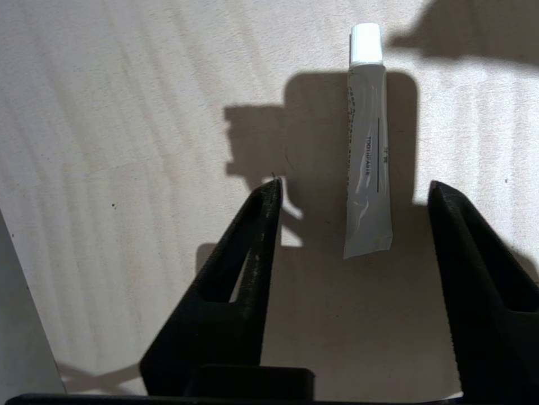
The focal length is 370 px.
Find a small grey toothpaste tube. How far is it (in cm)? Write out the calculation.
Pixel: (368, 152)
Edge pixels: (367, 253), (373, 24)
Apparent span = √((373 − 367)² + (253 − 24)²) = 229 px
True span ≈ 7.5 cm
Depth = focal length × true span ÷ apparent span = 370 × 7.5 ÷ 229 = 12.1 cm
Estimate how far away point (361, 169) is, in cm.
12.3
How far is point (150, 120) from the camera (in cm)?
13.0
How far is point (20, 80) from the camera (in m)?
0.131
